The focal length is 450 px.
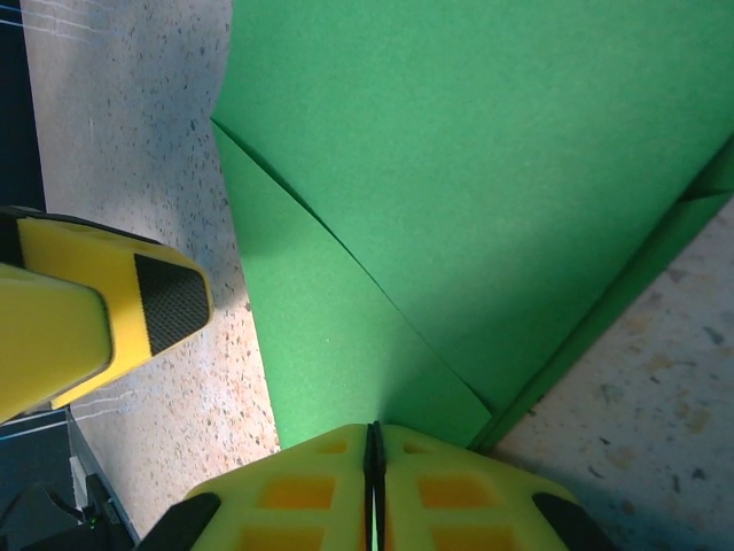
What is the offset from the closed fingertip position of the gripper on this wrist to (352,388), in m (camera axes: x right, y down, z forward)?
(-0.005, -0.010, 0.009)

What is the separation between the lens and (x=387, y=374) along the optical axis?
0.09 metres

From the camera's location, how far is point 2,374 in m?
0.07

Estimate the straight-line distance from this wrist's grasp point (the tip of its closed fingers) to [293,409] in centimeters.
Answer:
3.7

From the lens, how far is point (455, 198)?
0.249ft

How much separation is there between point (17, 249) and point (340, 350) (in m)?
0.10

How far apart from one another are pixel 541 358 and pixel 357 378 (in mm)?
44

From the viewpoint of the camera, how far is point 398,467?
0.230ft

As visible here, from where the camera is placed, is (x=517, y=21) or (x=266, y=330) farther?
(x=266, y=330)

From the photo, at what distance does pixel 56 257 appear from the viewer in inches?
4.97

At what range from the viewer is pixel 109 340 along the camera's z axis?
3.25 inches

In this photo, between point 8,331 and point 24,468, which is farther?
point 24,468

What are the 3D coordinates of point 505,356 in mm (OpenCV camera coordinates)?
(22, 12, 73)

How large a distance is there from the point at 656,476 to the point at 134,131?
0.25 meters

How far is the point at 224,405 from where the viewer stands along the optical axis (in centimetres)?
17.2

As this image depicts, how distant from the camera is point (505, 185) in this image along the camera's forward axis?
6.9 cm

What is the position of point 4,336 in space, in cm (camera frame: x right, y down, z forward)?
(-5.9, 0.9, 7.1)

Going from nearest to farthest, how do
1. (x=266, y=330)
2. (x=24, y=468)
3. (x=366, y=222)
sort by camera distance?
(x=366, y=222)
(x=266, y=330)
(x=24, y=468)

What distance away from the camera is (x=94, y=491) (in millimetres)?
434

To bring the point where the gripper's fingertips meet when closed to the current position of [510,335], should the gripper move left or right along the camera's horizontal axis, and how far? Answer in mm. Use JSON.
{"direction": "right", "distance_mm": 21}

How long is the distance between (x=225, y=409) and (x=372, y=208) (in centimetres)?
11.8

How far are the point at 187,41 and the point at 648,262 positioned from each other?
0.561 ft

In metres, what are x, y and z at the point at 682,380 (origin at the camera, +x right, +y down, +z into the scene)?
(0.040, 0.013, 0.056)

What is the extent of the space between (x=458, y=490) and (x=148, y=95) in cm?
21.4

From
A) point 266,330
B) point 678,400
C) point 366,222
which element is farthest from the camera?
point 266,330

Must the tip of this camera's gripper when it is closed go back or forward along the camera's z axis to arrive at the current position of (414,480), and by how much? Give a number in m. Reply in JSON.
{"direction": "back", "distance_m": 0.026}
